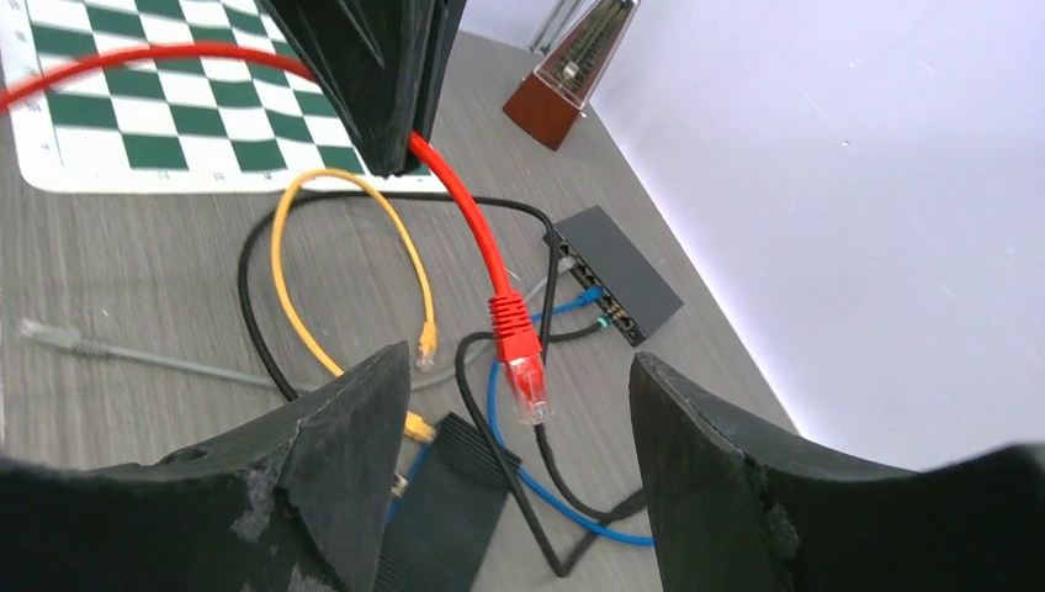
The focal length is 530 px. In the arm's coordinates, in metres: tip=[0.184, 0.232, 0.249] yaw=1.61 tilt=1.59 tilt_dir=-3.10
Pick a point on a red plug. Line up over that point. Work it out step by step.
Red plug: pixel (516, 342)
Where the gripper would land: (302, 557)
Offset right in the image ~ 0.009 m
Offset up in the image ~ 0.018 m
Image right, in the arm's axes = (cos(yaw), sin(yaw)) = (cos(1.61), sin(1.61)) = (-0.039, 0.999)
Image up, in the arm's axes = (-sin(yaw), cos(yaw)) = (-0.999, -0.039)
Move = offset right * image right + offset up * image up = 0.009 * (-0.039, 0.999) + 0.018 * (-0.999, -0.039) = (-0.018, 0.008) m
Target = tip + move = (0.184, 0.232) + (-0.018, 0.008) = (0.166, 0.240) m
Distance to move = sqrt((-0.018)**2 + 0.008**2) = 0.01970 m
Already lined up (within 0.02 m)? 0.01970 < 0.02, so yes
